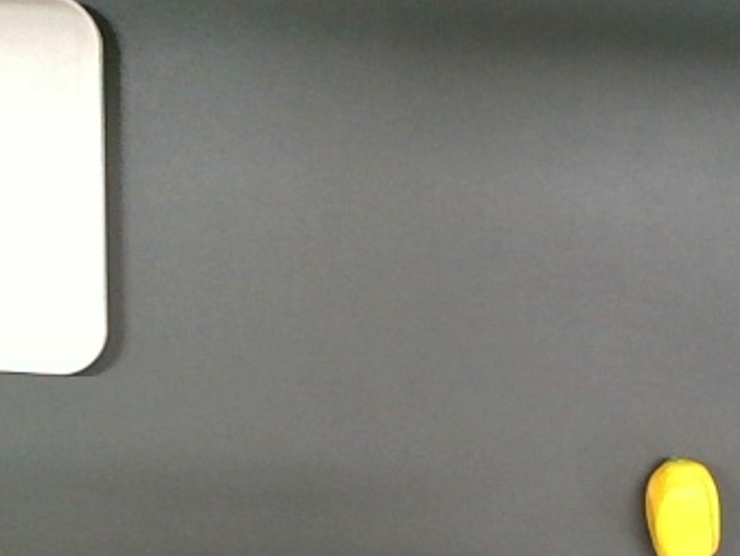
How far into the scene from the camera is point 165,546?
0.65 metres

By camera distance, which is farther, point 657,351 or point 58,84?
point 58,84

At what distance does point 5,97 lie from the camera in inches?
25.95

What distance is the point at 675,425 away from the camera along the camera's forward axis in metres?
0.58

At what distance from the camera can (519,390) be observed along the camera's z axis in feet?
1.98

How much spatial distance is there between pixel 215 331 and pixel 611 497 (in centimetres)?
31.5

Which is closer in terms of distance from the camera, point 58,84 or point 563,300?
point 563,300

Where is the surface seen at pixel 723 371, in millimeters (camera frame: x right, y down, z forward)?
(254, 66, 577)

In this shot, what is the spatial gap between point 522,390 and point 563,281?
0.278 ft

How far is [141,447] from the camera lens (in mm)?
651

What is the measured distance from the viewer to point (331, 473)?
628 mm

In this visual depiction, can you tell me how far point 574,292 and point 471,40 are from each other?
0.619ft

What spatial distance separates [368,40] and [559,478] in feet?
1.11

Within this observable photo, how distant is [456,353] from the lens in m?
0.61

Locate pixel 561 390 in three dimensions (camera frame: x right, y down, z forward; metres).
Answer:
(0.139, 0.081, 0.597)

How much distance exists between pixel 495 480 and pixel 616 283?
16.9 cm

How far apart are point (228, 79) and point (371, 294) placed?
0.18 m

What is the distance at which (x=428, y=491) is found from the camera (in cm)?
61.6

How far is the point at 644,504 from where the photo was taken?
1.931ft

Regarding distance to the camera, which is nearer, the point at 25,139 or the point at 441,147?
the point at 441,147

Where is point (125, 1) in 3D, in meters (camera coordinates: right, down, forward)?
(-0.165, -0.189, 0.642)
